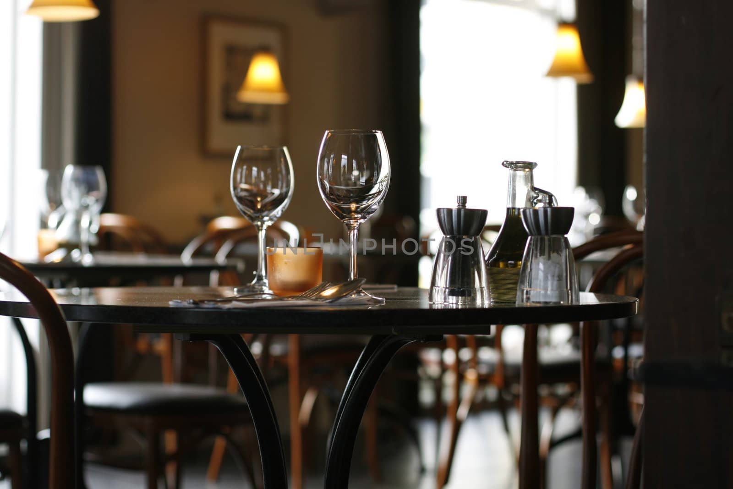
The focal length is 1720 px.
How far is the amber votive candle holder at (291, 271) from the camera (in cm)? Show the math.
Edge pixels: (267, 271), (322, 271)
Actual span ~ 6.6 cm
Span in the image = 322 - 267 = 55 px
Depth = focal length * actual span / span in the image = 1720 * 6.6 / 55 = 206.4 cm
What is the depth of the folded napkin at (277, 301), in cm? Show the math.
Edge pixels: (168, 302), (382, 298)
Actual span ~ 23.0 cm
Span in the image = sqrt((382 - 168)**2 + (302 - 298)**2) = 214 px
Depth = focal length * actual span / span in the image = 1720 * 23.0 / 214 = 184.9 cm
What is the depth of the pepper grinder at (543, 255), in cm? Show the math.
Edge pixels: (547, 206), (547, 304)
Actual span ~ 11.1 cm
Span in the image = 304 - 206 = 98 px
Depth = focal length * actual span / span in the image = 1720 * 11.1 / 98 = 194.8 cm
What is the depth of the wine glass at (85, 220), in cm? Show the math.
Edge pixels: (87, 166), (80, 263)
Actual span ~ 19.2 cm
Span in the image = sqrt((87 - 80)**2 + (263 - 166)**2) = 97 px
Depth = focal length * actual span / span in the image = 1720 * 19.2 / 97 = 340.5 cm
